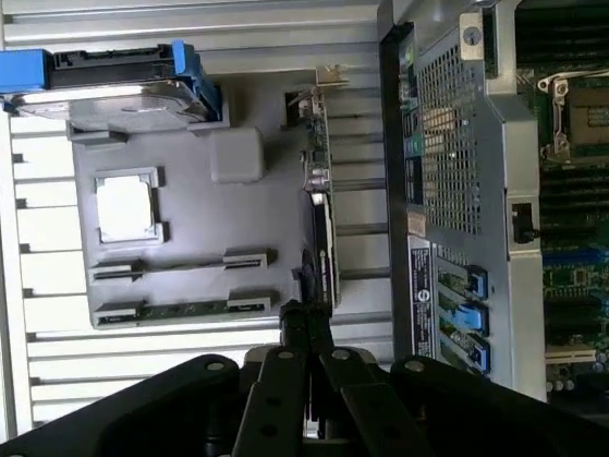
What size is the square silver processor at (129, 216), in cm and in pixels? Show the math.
Physical size ≈ 5.4 cm
Endpoints: (126, 175), (132, 240)
Size in pixels = sqrt((132 - 126)^2 + (240 - 175)^2) = 65 px
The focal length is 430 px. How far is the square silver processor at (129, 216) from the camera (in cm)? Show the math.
Depth = focal length * physical size / size in pixels = 430 * 5.4 / 65 = 35.7 cm
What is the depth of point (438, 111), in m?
0.28
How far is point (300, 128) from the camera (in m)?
0.36
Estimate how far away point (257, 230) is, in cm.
36.5
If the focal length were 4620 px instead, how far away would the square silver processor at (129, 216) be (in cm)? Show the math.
Depth = focal length * physical size / size in pixels = 4620 * 5.4 / 65 = 383.8 cm
